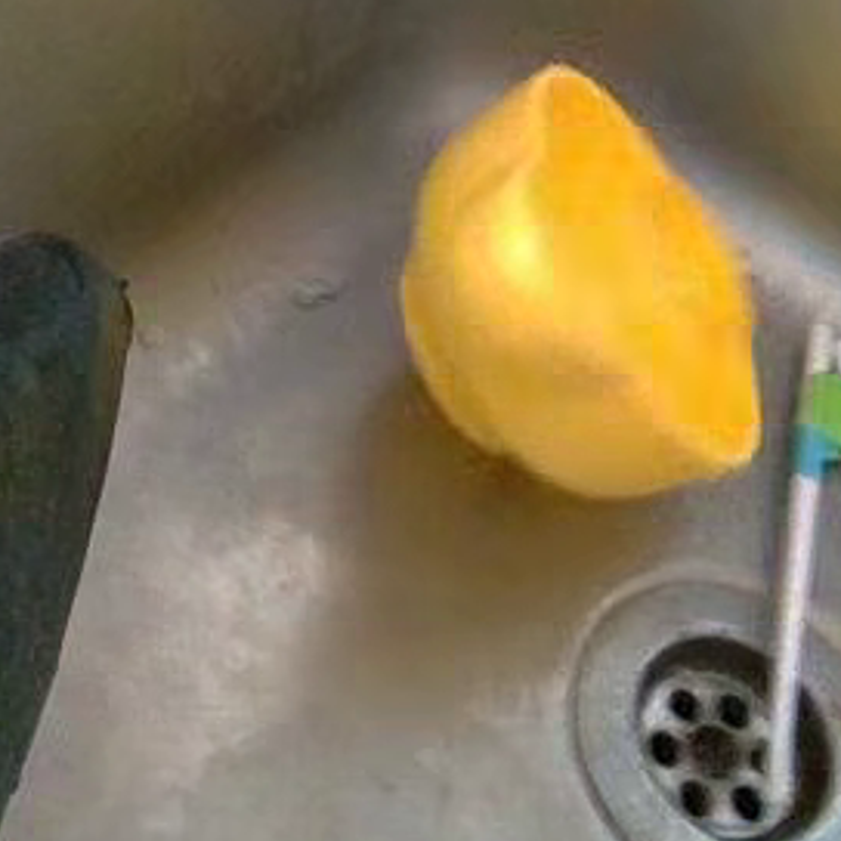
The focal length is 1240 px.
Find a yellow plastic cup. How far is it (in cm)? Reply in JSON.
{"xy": [573, 298], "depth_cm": 26.9}
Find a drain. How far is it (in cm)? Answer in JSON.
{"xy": [672, 694], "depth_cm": 30.8}
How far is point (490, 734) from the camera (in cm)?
29.0
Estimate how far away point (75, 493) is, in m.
0.084
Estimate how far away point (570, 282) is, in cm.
27.0
